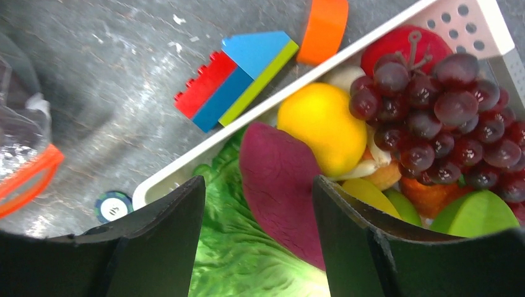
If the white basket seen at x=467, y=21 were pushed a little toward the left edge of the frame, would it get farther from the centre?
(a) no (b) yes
(a)
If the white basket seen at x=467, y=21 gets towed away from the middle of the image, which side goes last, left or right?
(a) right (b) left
(b)
